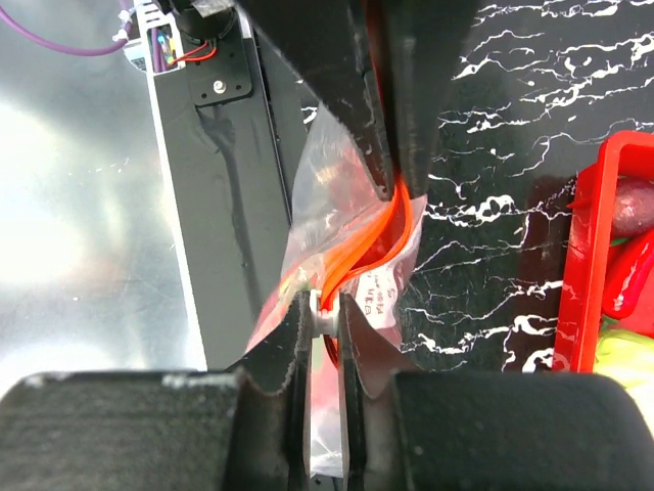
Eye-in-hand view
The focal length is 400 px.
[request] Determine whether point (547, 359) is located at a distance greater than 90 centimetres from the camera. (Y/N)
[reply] N
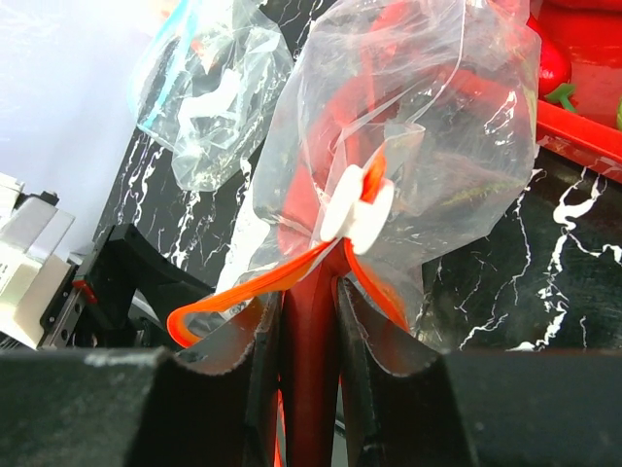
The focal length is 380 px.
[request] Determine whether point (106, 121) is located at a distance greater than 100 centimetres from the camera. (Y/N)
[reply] N
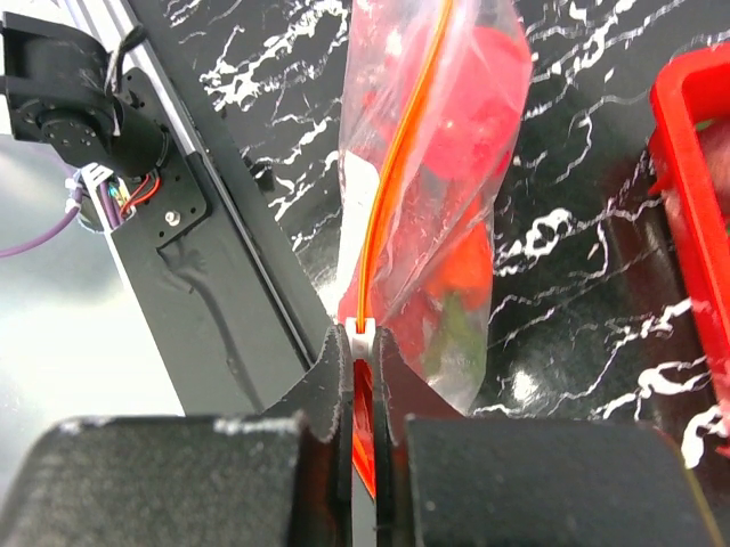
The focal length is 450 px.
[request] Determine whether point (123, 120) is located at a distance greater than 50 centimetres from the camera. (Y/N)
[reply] N
